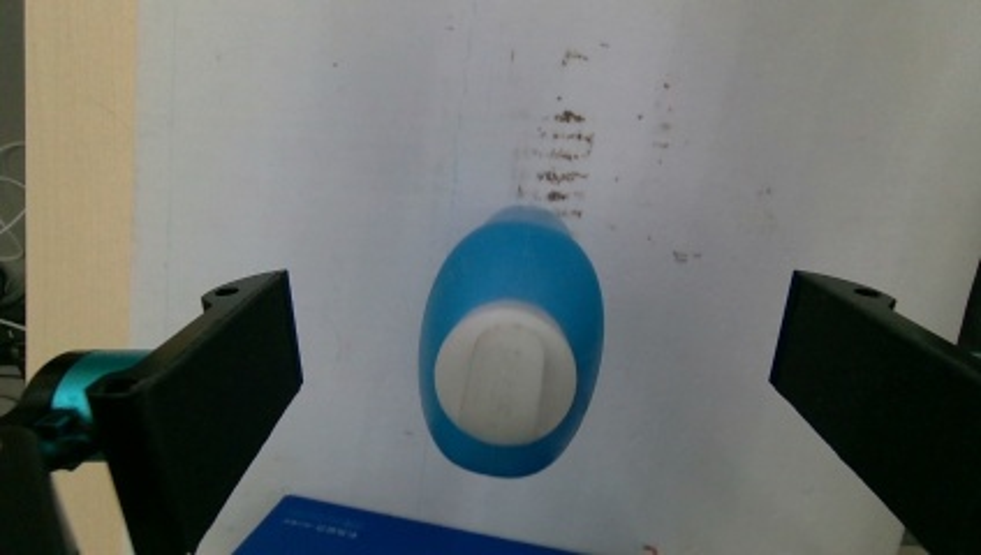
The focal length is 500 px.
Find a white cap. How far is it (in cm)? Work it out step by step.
Location: (505, 364)
Endpoints: (505, 304), (505, 445)
Apparent size = 445 - 304 = 141 px
Actual size ≈ 3.6 cm
Depth = focal length * actual size / apparent size = 500 * 3.6 / 141 = 12.8 cm
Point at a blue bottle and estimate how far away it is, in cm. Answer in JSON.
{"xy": [512, 320], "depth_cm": 12.2}
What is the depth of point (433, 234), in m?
0.305
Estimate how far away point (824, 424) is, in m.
0.087
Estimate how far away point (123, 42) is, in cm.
31.1
